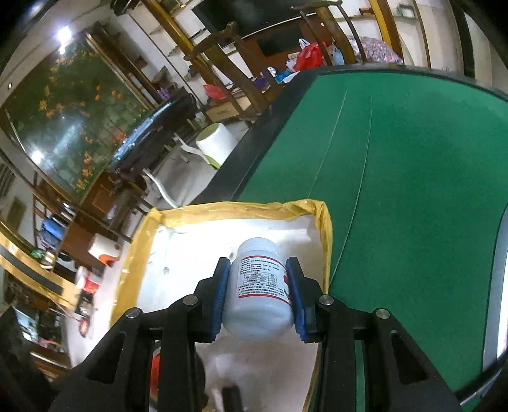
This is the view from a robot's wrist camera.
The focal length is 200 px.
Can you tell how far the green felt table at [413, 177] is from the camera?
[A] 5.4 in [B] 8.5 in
[A]
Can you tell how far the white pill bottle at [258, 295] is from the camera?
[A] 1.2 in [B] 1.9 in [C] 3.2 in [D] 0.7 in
[C]
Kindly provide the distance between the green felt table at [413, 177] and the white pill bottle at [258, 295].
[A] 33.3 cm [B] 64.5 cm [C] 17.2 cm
[C]
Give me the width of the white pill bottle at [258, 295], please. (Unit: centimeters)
3.1 cm
